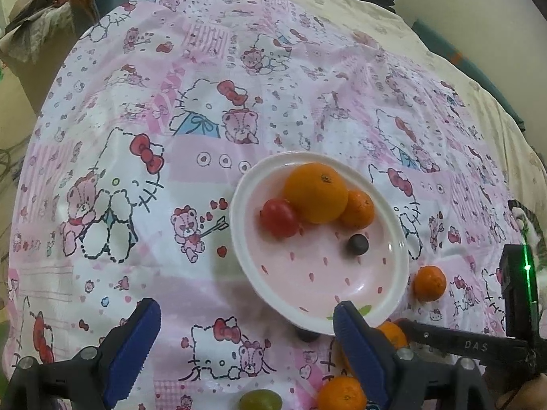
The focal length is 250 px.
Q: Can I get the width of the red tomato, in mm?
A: About 34 mm across.
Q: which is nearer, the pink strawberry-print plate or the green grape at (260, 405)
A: The green grape is closer to the camera.
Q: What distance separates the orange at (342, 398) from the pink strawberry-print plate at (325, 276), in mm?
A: Roughly 117 mm in a straight line.
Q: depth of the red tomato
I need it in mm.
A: It's roughly 219 mm from the lens.
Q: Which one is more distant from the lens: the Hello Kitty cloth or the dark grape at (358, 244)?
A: The dark grape is further.
